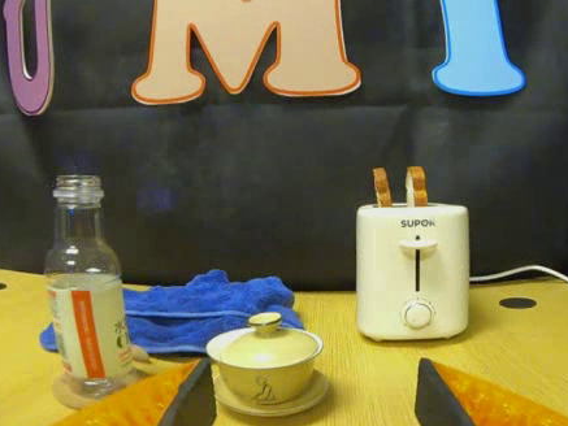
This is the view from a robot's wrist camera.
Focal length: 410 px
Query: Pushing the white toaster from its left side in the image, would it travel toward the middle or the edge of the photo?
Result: the edge
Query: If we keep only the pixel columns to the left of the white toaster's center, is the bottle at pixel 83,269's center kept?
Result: yes
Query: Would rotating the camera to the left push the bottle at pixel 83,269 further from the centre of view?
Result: no
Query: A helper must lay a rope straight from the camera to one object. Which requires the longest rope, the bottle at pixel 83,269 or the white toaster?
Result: the white toaster
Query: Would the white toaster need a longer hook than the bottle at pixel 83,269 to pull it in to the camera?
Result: yes
